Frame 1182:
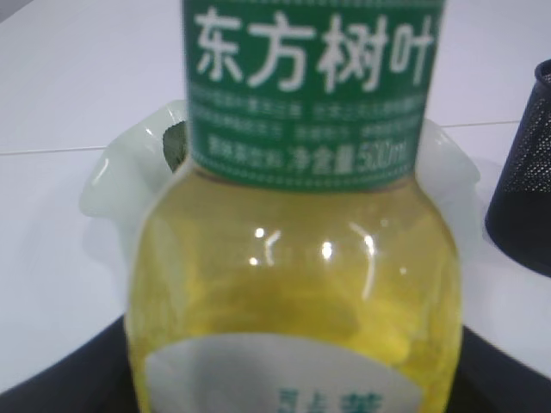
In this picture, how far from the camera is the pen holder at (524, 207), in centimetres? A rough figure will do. 24
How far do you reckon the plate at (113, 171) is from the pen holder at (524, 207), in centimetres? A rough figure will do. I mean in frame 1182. 24
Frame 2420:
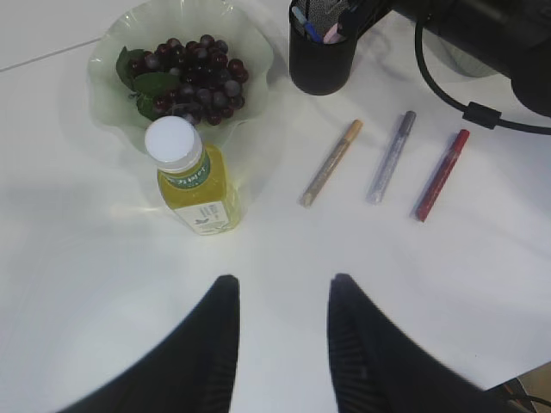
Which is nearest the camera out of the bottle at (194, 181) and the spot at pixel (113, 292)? bottle at (194, 181)
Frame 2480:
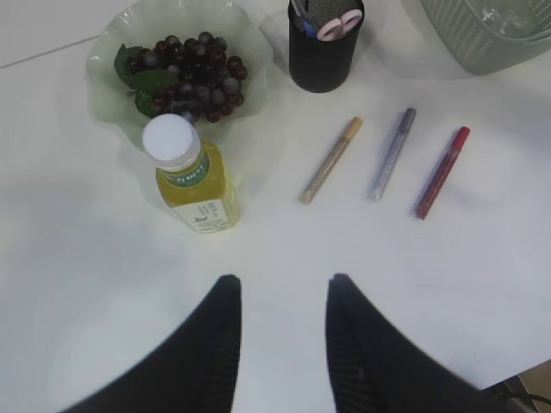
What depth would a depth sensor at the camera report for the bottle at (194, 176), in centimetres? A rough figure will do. 34
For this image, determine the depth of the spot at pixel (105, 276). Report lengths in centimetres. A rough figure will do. 48
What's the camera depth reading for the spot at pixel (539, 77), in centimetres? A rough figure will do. 55
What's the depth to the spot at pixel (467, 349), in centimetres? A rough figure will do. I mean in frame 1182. 8
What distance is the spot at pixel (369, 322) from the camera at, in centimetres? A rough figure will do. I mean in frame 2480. 9
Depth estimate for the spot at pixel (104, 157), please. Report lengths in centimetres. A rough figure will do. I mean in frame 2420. 53
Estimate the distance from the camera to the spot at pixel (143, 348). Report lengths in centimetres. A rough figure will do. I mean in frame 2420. 46
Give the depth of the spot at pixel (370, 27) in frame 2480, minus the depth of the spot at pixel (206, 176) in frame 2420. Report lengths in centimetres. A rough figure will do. 22
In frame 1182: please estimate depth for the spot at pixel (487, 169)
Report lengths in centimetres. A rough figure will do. 34
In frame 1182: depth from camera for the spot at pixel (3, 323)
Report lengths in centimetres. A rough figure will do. 22
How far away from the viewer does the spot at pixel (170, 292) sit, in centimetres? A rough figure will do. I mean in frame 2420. 48
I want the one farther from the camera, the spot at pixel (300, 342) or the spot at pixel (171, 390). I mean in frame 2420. spot at pixel (300, 342)
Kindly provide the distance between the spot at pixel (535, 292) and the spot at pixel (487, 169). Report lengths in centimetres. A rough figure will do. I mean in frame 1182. 13
